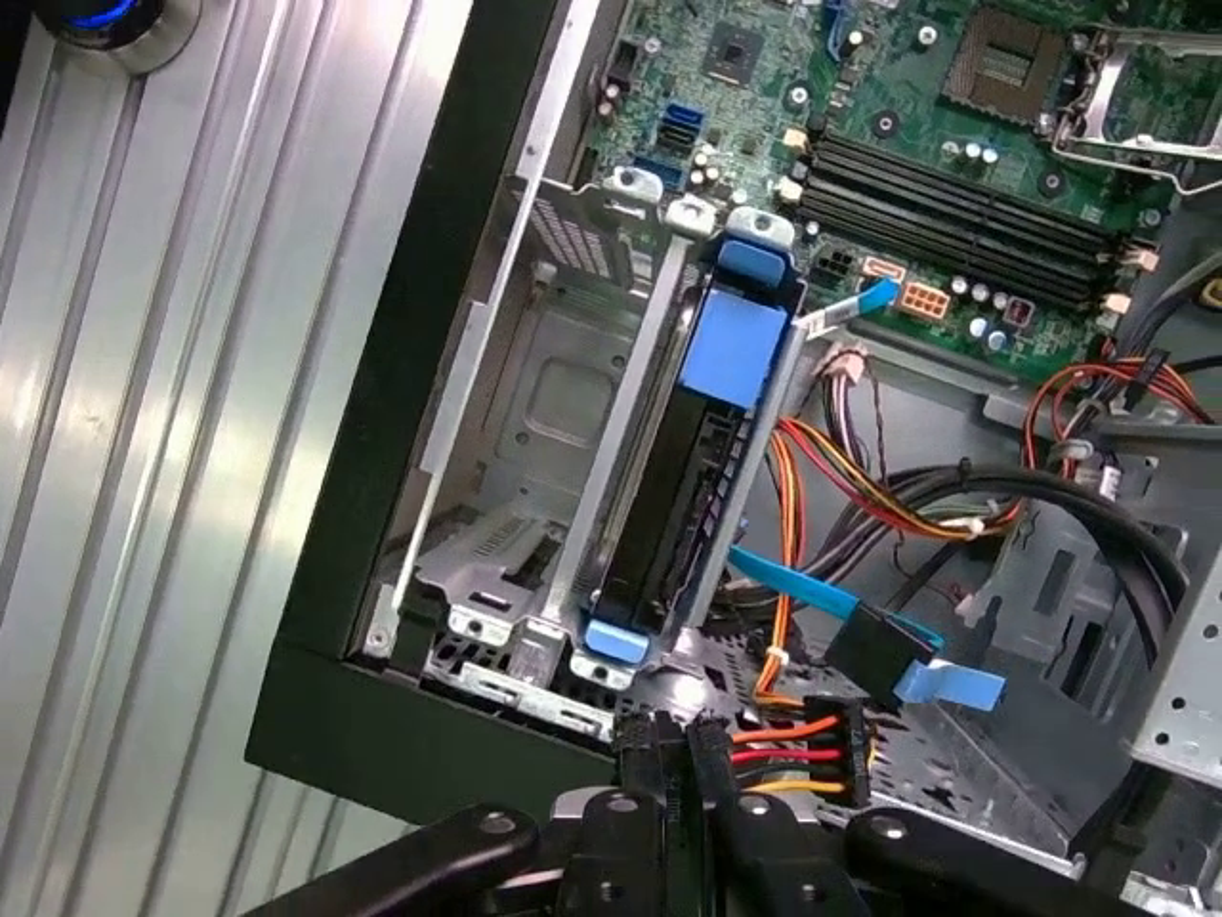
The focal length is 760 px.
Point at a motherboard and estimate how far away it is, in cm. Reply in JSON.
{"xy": [892, 125], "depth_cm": 31.9}
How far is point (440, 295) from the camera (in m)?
0.181
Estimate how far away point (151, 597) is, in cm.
37.5
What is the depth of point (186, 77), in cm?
35.2
